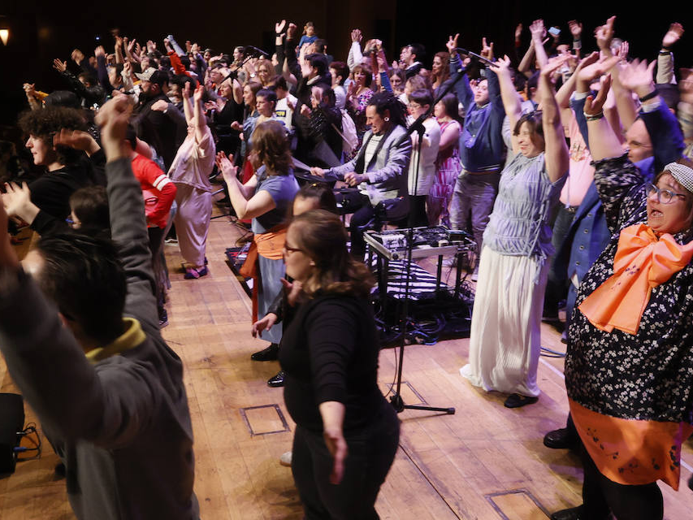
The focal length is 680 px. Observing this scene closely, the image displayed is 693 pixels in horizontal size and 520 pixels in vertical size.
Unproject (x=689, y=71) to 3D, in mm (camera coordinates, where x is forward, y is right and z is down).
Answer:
(4624, 2380, -1312)

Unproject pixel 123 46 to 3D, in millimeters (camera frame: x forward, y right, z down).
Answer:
(11548, -3763, -3615)

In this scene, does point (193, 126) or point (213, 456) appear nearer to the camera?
point (213, 456)

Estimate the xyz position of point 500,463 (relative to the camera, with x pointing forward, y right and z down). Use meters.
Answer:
(3.33, 0.75, 0.99)

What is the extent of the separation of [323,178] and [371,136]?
1.60 ft

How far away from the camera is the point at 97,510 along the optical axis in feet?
4.69

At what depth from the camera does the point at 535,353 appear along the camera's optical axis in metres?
3.82

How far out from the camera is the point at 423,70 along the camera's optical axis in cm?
777

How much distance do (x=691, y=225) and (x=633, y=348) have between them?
1.56 feet

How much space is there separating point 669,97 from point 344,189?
2.41 metres

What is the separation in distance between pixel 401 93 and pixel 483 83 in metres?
1.87

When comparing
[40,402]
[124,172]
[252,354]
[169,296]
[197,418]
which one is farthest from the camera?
[169,296]

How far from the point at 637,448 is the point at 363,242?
10.2ft

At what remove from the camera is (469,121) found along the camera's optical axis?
542 centimetres

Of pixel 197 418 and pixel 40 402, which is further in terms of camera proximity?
pixel 197 418

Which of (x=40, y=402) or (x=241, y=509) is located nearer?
(x=40, y=402)

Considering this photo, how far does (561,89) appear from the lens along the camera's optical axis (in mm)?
3500

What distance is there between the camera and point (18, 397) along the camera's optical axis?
394 cm

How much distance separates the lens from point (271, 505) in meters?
3.05

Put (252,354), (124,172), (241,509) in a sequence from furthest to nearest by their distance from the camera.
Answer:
(252,354), (241,509), (124,172)

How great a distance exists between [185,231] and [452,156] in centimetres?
240

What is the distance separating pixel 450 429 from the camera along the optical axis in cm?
363

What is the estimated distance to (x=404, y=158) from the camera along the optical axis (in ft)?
15.7
